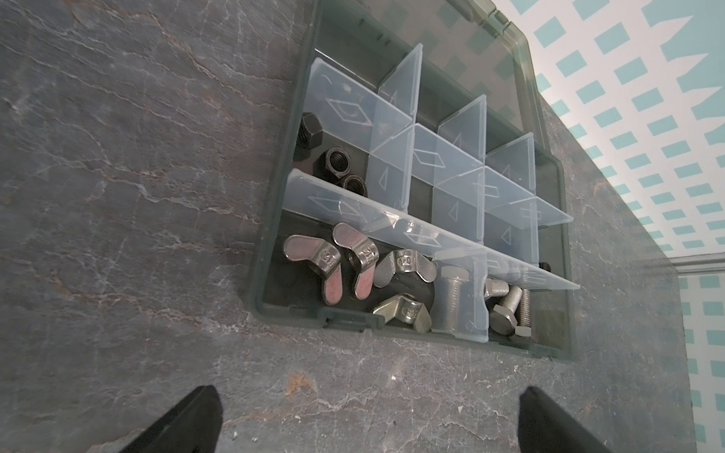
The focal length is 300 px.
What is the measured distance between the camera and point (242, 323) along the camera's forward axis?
6.95 inches

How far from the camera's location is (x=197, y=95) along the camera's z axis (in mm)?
189

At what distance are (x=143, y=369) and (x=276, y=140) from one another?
14.5 cm

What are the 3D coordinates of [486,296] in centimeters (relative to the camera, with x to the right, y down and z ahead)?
(11.0, 5.8, 26.3)

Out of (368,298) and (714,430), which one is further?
(714,430)

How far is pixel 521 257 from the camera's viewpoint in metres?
0.267

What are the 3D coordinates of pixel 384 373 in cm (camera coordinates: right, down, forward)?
(1.7, 10.1, 22.0)

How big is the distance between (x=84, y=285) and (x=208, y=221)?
61 mm

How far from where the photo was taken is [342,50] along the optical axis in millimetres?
237

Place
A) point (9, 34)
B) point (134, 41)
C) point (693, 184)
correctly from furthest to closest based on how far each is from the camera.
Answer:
point (693, 184)
point (134, 41)
point (9, 34)

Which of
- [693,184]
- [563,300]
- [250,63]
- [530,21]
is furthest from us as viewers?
[693,184]

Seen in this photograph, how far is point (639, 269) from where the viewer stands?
1.810 feet

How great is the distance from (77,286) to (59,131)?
7.2 cm

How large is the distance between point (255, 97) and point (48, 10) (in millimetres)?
103

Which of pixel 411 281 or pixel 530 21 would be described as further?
pixel 530 21

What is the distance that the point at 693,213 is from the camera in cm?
59.0

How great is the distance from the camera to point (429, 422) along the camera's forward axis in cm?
23.3

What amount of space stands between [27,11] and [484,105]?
0.941 feet

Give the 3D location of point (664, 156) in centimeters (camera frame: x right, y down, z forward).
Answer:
(52.4, -11.3, 51.7)

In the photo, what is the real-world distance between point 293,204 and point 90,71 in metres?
0.122

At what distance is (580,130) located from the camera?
1.729 feet

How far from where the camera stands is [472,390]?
0.265 metres

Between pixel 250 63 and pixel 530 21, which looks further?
pixel 530 21
